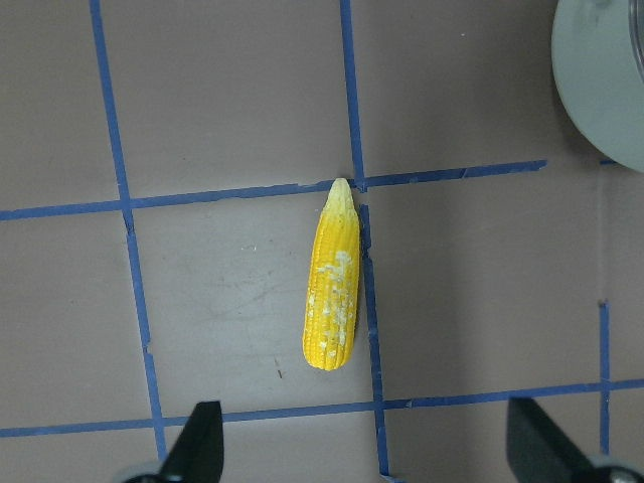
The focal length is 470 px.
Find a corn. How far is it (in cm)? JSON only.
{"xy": [332, 294], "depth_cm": 44.2}
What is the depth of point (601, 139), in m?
0.39
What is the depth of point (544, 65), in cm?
45.2
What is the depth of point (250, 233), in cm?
48.4
